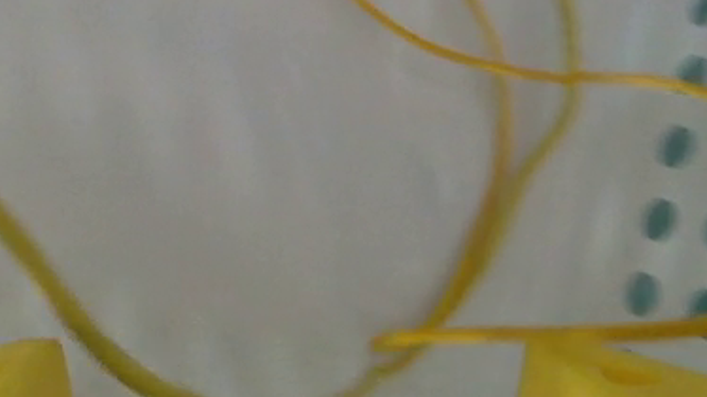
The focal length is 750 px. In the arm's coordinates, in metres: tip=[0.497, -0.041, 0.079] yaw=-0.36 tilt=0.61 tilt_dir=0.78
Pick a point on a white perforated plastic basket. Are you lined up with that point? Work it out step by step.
White perforated plastic basket: at (250, 174)
Where the gripper would land if lowered straight down: (217, 305)
Error right in the picture ≈ 0.006 m
Error up in the picture ≈ 0.025 m
Picture right, in the arm's axes = (cos(yaw), sin(yaw)) = (cos(-0.36), sin(-0.36)) = (0.936, -0.352)
Picture up, in the arm's axes = (-sin(yaw), cos(yaw)) = (0.352, 0.936)
Move = error right * picture right + error up * picture up = 0.006 * (0.936, -0.352) + 0.025 * (0.352, 0.936) = (0.014, 0.021) m
Target = tip + move = (0.497, -0.041) + (0.014, 0.021) = (0.511, -0.020) m
Length of the move = sqrt(0.014^2 + 0.021^2) = 0.025 m
Lined up (within 0.02 m)? 0.025 >= 0.02, so no
